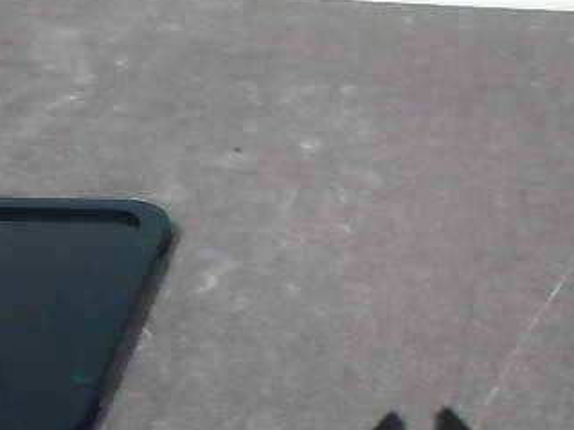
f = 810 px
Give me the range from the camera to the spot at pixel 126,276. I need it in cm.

Around 35.5 cm

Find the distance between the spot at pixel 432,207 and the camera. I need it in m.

Around 0.408 m

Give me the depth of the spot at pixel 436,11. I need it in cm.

Around 68.0 cm

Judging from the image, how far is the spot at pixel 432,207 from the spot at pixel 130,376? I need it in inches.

Around 6.9 in

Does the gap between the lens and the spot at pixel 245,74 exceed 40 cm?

Yes

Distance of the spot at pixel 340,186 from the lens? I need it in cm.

Around 42.8 cm

